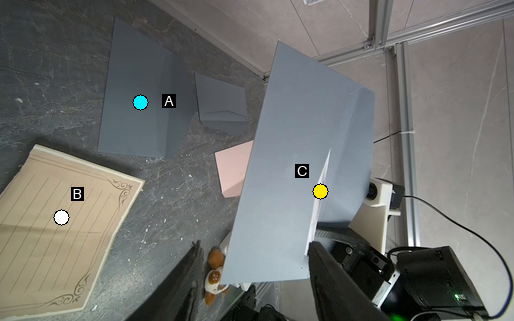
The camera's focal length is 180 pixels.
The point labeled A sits 0.355 m from the gripper's fingertips.
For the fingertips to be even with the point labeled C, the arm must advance 0.098 m.
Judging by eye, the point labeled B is 0.246 m from the camera.
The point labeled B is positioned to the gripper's left.
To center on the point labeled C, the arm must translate right.
